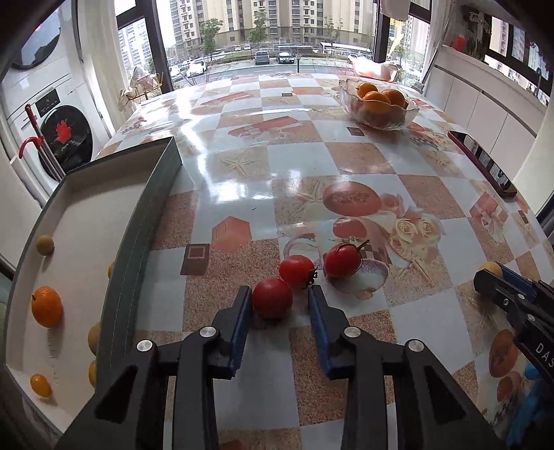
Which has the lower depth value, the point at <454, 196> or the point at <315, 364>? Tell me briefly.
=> The point at <315, 364> sits closer.
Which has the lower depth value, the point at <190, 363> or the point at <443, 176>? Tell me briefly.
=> The point at <190, 363> sits closer.
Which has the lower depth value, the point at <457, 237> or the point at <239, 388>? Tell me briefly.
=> The point at <239, 388> sits closer.
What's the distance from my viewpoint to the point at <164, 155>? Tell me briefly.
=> I'd say 7 inches.
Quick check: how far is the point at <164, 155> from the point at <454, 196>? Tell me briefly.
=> I get 12 inches.
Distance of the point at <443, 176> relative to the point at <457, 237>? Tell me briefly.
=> Estimated: 4 inches.
